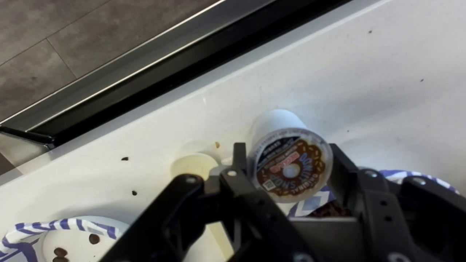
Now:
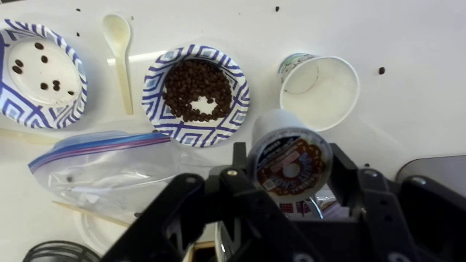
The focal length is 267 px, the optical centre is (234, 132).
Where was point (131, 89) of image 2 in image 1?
hidden
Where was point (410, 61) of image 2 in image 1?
out of view
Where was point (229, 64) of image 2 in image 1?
hidden
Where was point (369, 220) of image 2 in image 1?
on the gripper
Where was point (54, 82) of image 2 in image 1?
out of view
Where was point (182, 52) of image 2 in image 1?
hidden
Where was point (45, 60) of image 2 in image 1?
[96, 241]
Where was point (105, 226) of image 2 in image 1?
out of view
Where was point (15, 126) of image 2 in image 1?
out of view
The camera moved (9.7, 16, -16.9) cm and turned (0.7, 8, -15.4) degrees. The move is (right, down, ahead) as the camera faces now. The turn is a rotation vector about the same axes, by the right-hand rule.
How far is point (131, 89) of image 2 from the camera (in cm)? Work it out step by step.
Match in image 1: hidden, so can't triangulate
Estimated depth ≈ 40.3 cm
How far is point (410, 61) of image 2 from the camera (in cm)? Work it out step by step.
Match in image 1: out of view, so can't triangulate
Estimated depth ≈ 39.7 cm
